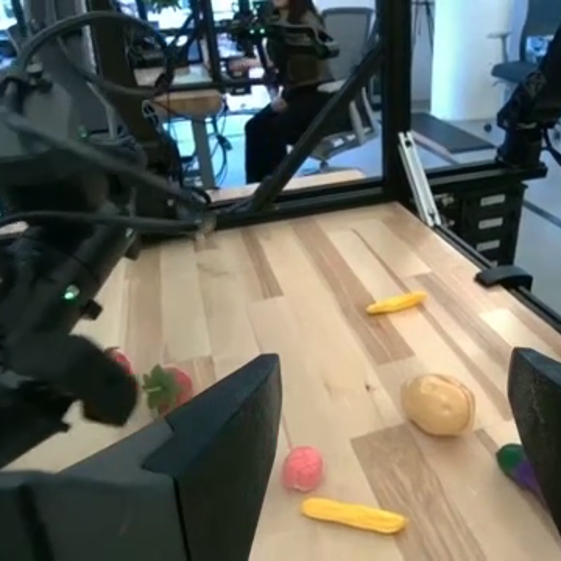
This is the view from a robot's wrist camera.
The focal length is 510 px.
Relative to the camera, the pink ball sits at a depth of 13 inches.
The pink ball measures 1 inch across.
